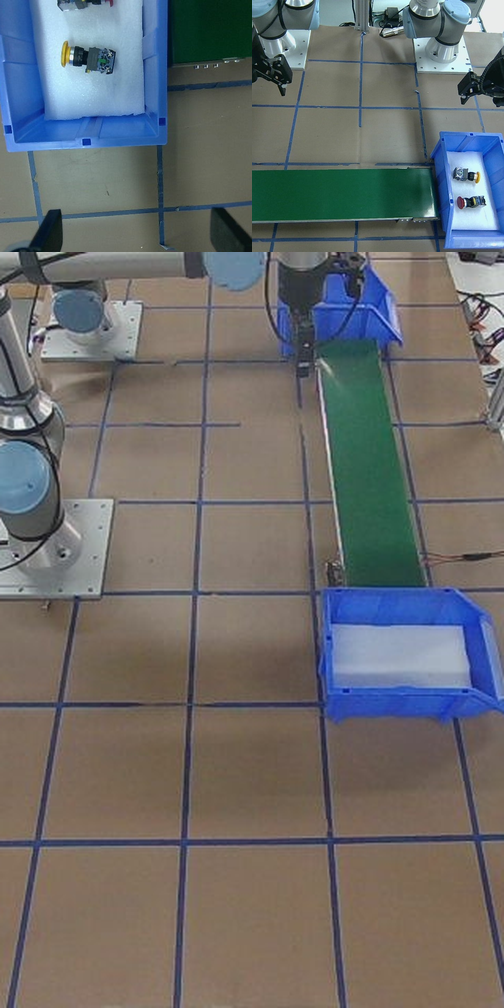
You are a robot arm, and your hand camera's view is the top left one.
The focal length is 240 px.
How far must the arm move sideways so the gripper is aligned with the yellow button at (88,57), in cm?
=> left 5.2 centimetres
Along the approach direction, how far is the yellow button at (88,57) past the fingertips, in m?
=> 0.213 metres
